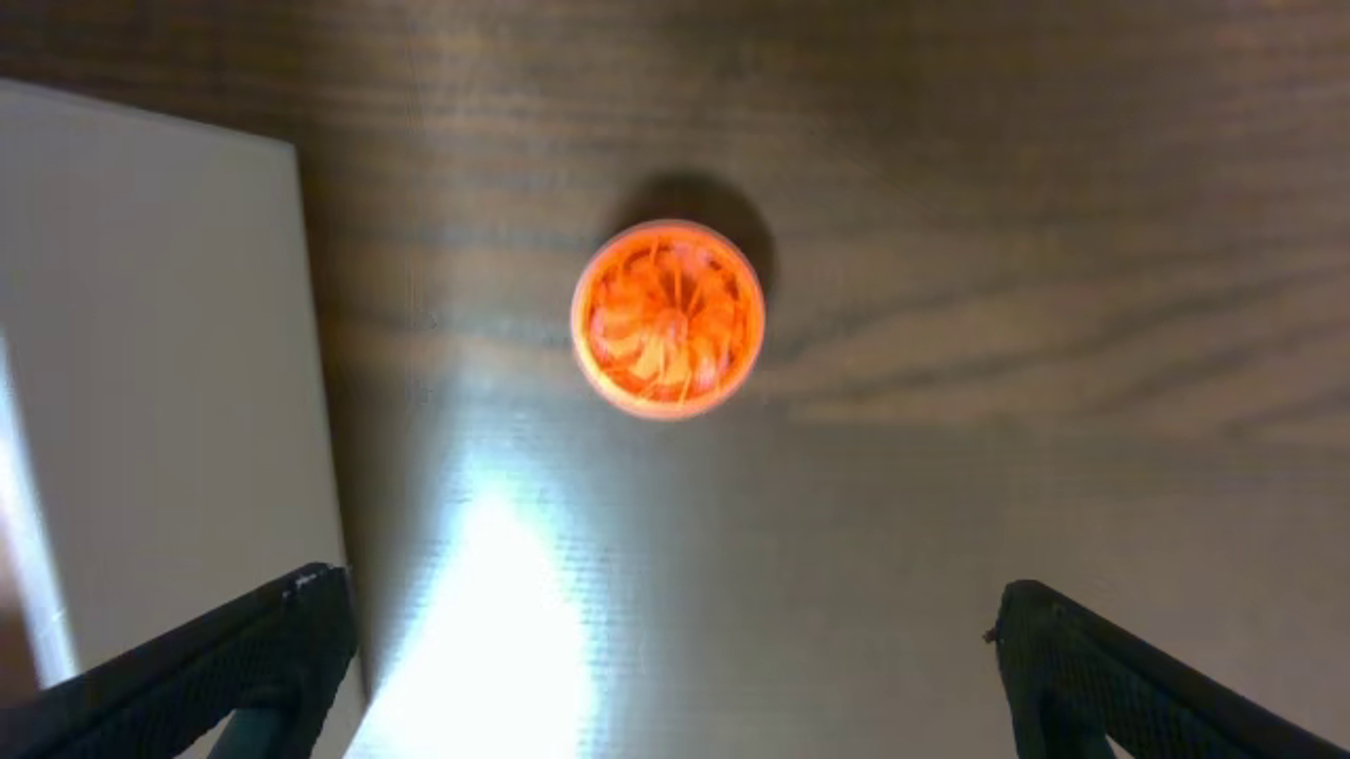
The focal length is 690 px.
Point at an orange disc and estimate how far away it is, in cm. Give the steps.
Pixel: (667, 302)
Edge pixels: (668, 222), (668, 418)
Size in the image = 418 − 222 = 196 px
Real size ≈ 5.3 cm
Depth = focal length × real size ÷ size in the image = 690 × 5.3 ÷ 196 = 18.7 cm
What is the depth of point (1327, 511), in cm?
23.1
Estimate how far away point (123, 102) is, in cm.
18.6
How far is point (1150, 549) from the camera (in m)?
0.23
